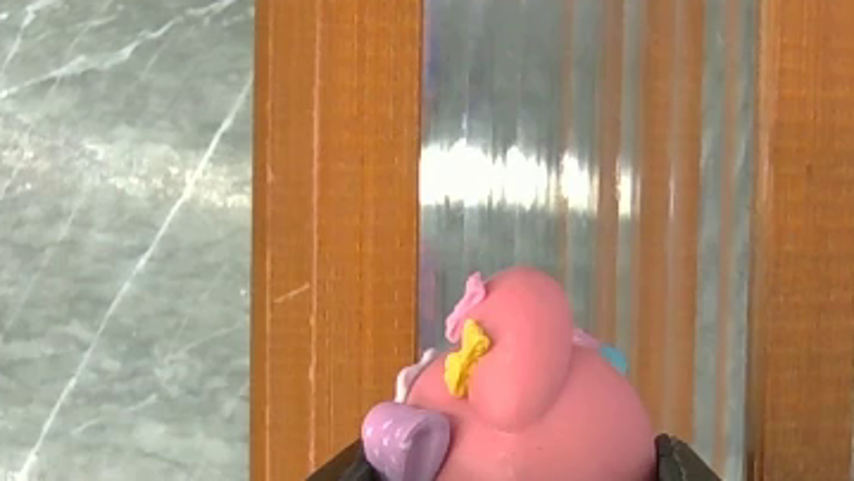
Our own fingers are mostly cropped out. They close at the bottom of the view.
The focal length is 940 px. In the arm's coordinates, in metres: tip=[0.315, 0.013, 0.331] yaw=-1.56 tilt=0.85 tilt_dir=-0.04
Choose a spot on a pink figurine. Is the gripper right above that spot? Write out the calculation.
Pink figurine: at (512, 448)
Where the gripper would land: (520, 459)
Gap right in the image ~ -0.001 m
Gap up in the image ~ 0.005 m
Image right, in the arm's axes = (cos(yaw), sin(yaw)) = (cos(-1.56), sin(-1.56)) = (0.011, -1.000)
Image up, in the arm's axes = (-sin(yaw), cos(yaw)) = (1.000, 0.011)
Move = gap right * image right + gap up * image up = -0.001 * (0.011, -1.000) + 0.005 * (1.000, 0.011) = (0.005, 0.001) m
Goal = tip + move = (0.315, 0.013) + (0.005, 0.001) = (0.320, 0.014) m
Length of the move = sqrt(0.005**2 + 0.001**2) = 0.005 m
Lined up (within 0.02 m)? 0.005 < 0.02, so yes
